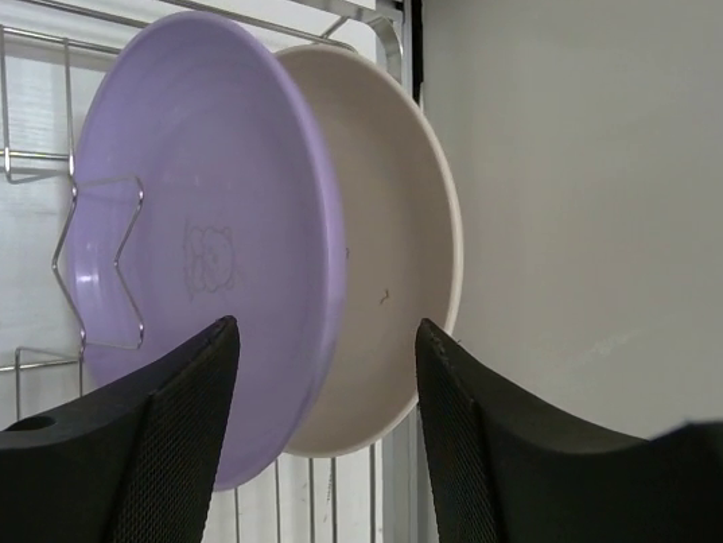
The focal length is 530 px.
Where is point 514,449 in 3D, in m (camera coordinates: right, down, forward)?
(0.018, 0.021, 0.063)

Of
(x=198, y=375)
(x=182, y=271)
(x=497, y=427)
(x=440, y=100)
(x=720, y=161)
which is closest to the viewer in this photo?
(x=497, y=427)

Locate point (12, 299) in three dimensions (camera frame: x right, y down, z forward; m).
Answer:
(-0.189, 0.015, 0.277)

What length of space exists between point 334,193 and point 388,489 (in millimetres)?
369

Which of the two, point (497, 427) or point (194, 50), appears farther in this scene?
point (194, 50)

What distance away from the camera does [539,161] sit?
0.432 meters

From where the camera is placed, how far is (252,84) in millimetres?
192

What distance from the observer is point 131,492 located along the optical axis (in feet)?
0.244

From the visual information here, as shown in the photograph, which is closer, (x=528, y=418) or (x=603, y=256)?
(x=528, y=418)

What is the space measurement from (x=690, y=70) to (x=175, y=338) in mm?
354

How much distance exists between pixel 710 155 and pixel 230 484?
339 mm

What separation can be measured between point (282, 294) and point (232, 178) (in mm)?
57

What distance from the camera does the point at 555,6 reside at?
1.358 feet

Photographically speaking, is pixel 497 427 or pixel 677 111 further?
pixel 677 111

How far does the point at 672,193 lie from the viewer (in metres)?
0.353

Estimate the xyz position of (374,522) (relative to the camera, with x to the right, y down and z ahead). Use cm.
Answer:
(1.1, 21.3, 44.6)

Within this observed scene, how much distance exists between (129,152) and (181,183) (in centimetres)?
3.8

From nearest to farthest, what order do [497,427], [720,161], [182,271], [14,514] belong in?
1. [14,514]
2. [497,427]
3. [182,271]
4. [720,161]

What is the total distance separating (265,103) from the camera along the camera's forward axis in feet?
0.620

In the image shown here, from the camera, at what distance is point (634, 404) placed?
1.239 feet

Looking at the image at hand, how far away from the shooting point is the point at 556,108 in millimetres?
418

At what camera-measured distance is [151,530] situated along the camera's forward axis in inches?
3.24

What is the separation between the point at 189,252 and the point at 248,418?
86 mm
